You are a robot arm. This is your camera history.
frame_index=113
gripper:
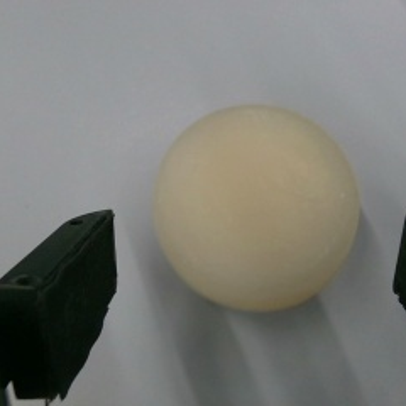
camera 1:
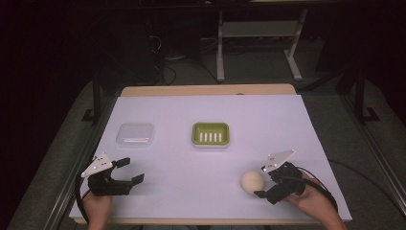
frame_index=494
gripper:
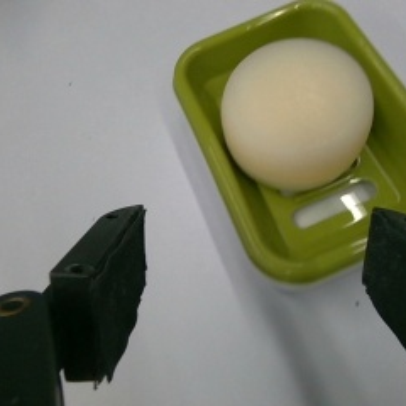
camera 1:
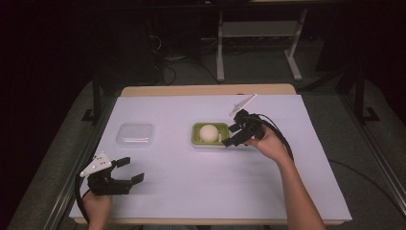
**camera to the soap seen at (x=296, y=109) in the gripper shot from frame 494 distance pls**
149 millimetres from the camera.

